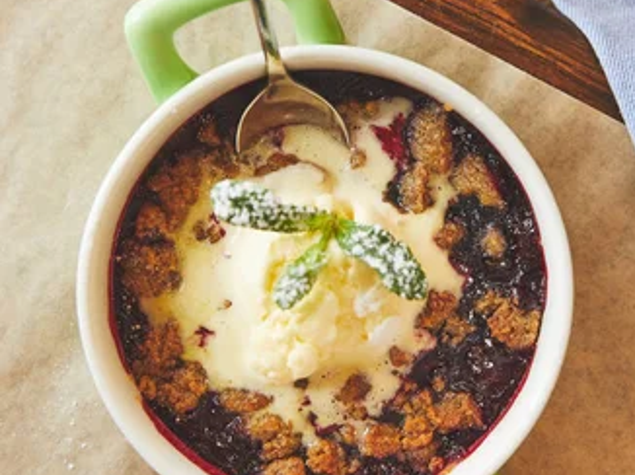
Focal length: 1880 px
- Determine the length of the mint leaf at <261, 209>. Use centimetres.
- approximately 2.9 centimetres
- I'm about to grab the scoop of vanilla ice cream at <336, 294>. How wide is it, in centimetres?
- approximately 6.9 centimetres
